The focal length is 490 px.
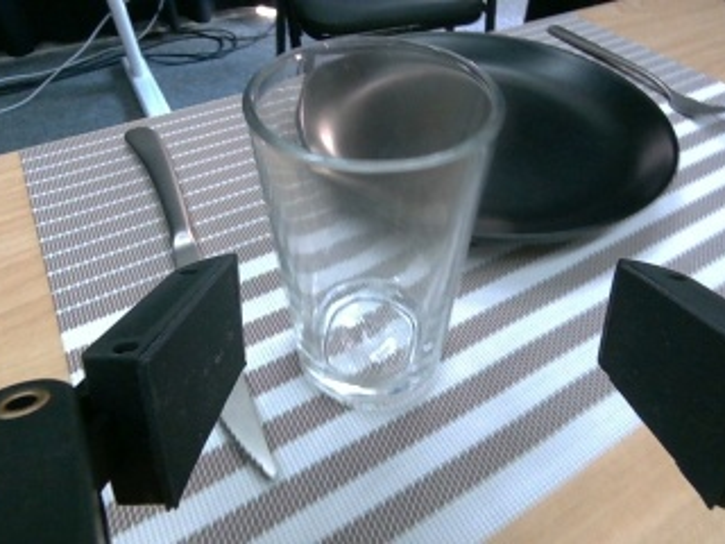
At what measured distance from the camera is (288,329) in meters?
0.208

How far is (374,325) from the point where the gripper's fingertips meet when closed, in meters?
0.033

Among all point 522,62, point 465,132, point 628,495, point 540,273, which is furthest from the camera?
point 522,62

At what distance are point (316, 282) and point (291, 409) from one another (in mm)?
70

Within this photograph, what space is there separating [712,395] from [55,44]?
6.985 ft

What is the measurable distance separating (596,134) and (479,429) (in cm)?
19.9

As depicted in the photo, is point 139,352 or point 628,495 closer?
point 139,352

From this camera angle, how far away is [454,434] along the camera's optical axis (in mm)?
176

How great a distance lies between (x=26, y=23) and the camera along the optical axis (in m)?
1.627

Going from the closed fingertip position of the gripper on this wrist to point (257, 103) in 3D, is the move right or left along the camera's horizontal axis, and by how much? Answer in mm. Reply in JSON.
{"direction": "left", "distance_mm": 39}

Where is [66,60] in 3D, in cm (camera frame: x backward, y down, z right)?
(-166.6, -70.9, -98.7)

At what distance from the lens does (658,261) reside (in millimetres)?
233

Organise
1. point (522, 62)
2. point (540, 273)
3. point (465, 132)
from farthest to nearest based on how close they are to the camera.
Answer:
point (522, 62)
point (540, 273)
point (465, 132)

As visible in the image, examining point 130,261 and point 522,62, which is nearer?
point 130,261

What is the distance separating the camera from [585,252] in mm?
237

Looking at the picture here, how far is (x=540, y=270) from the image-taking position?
0.229 m

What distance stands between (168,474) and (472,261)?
18.4cm

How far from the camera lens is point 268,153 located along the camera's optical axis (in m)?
0.109

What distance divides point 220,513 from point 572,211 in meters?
0.204

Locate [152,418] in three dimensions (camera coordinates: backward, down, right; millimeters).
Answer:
(-68, 20, -29)

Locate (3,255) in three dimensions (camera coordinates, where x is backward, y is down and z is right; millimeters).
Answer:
(-239, -8, -172)

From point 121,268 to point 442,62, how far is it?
176 millimetres

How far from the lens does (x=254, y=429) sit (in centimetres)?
17.3

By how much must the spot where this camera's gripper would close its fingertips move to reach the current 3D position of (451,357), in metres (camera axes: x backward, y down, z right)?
(-0.085, 0.027, 0.023)

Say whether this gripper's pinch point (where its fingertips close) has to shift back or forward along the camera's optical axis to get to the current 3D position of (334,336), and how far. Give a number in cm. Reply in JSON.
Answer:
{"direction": "forward", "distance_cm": 3.9}

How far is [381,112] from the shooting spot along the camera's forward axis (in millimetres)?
147
